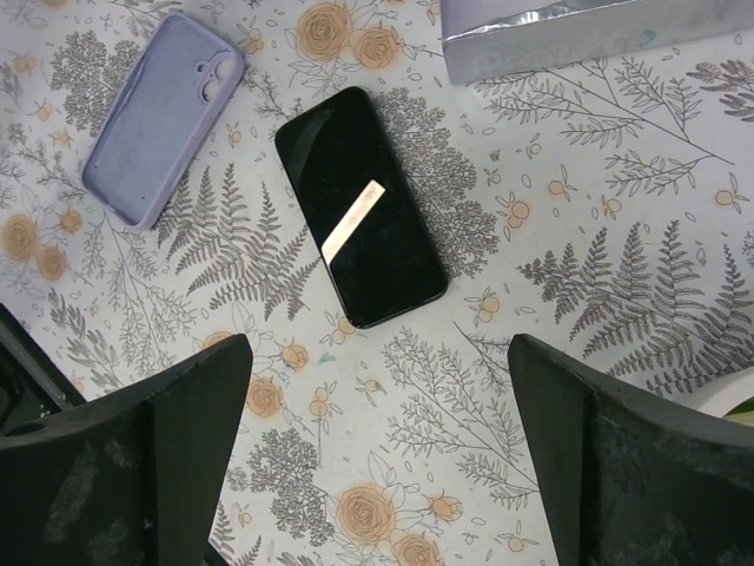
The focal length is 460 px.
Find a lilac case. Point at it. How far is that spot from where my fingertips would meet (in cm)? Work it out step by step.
Where the fingertips would meet: at (376, 348), depth ≈ 14.9 cm
Lilac case: at (160, 118), depth ≈ 34.4 cm
Forward = object depth - fingertip depth = 34.4 - 14.9 = 19.5 cm
Right of the fingertips ≈ -16.4 cm
Down from the fingertips ≈ -14.6 cm
Straight-line distance = sqrt(forward^2 + right^2 + down^2) = sqrt(19.5^2 + (-16.4)^2 + (-14.6)^2) = 29.4 cm
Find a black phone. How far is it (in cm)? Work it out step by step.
Position in the image: (381, 258)
Edges: (317, 106), (403, 313)
Size in pixels = sqrt((403 - 317)^2 + (313 - 106)^2) = 224 px
Actual size ≈ 14.5 cm
Depth = focal length * actual size / size in pixels = 460 * 14.5 / 224 = 29.8 cm
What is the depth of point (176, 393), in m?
0.098
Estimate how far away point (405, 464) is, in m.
0.302
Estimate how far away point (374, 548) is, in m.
0.309
